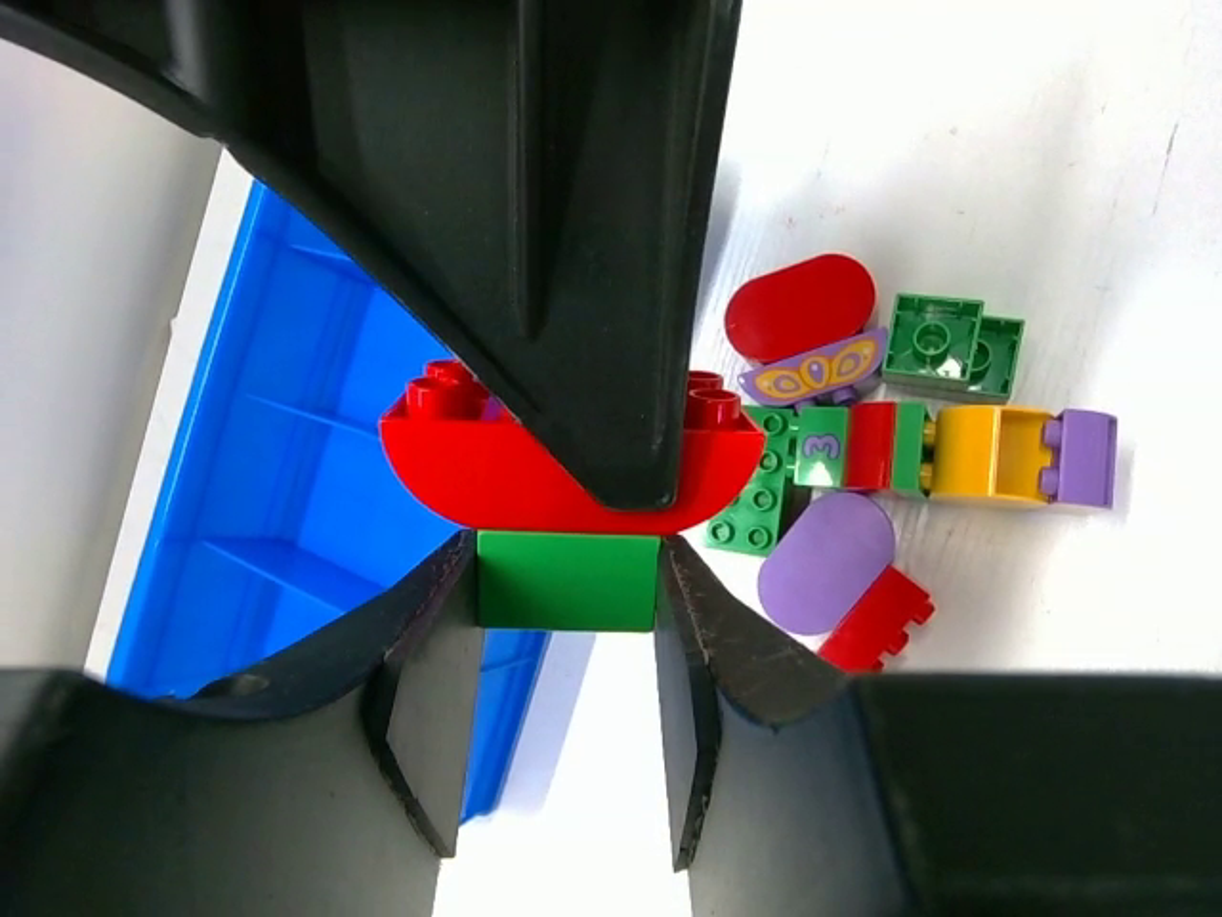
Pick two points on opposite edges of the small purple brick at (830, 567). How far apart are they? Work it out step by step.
Physical size: about 3.8 cm
Opposite edges: (789, 531), (862, 595)
Apparent size = sqrt((862 - 789)^2 + (595 - 531)^2) = 97 px
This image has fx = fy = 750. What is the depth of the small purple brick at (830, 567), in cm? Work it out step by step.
Depth = focal length * physical size / apparent size = 750 * 3.8 / 97 = 29.4 cm
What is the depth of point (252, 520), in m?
0.425
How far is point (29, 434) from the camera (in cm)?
47.1
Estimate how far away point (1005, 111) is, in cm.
32.2
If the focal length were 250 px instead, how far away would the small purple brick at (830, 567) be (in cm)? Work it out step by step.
Depth = focal length * physical size / apparent size = 250 * 3.8 / 97 = 9.8 cm
